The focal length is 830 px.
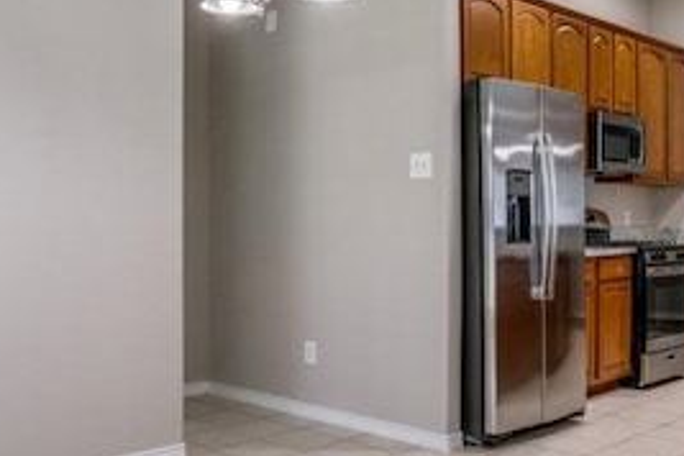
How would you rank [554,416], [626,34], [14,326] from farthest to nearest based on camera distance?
[626,34] → [554,416] → [14,326]

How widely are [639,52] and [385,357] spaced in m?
3.45

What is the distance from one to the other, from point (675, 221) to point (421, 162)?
12.8 feet

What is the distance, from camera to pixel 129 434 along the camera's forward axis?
11.7 feet

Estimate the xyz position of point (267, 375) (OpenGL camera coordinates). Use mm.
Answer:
(-451, -861, -4863)

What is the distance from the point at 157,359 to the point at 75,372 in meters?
0.43

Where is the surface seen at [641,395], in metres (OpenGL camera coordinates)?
(1.82, -1.05, -5.60)

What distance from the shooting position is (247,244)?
493 centimetres

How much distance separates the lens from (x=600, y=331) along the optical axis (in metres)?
5.45

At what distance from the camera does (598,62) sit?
5961 millimetres

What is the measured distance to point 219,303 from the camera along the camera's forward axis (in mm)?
5106

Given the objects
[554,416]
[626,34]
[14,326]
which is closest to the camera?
[14,326]

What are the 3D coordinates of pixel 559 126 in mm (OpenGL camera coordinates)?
(1116, 536, -4666)

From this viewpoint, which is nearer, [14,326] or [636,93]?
[14,326]

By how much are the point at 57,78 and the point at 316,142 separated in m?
1.66

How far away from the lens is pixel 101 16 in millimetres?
3431

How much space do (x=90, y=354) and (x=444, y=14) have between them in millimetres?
2279

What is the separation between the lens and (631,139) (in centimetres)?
624

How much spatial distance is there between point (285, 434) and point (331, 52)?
2025mm

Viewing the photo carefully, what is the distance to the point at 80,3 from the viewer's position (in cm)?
336

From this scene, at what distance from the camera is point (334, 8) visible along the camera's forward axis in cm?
449

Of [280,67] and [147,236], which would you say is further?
[280,67]

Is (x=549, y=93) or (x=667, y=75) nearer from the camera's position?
(x=549, y=93)
